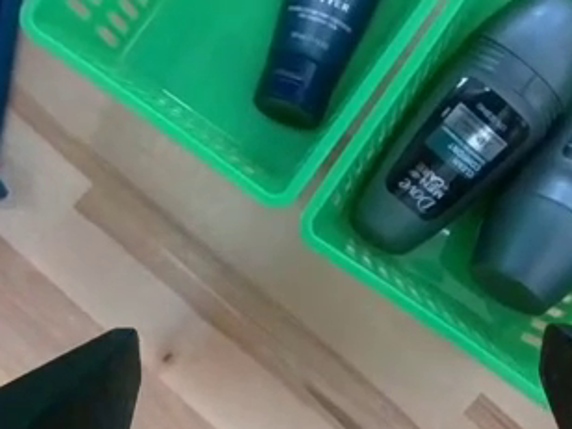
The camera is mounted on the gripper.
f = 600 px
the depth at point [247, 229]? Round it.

Approximately 26 cm.

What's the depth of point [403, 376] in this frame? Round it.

Approximately 25 cm.

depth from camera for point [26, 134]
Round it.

Approximately 27 cm.

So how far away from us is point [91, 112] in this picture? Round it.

Approximately 27 cm.

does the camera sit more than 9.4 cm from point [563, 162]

Yes.

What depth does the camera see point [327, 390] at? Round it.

Approximately 25 cm.

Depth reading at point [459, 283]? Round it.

Approximately 25 cm.

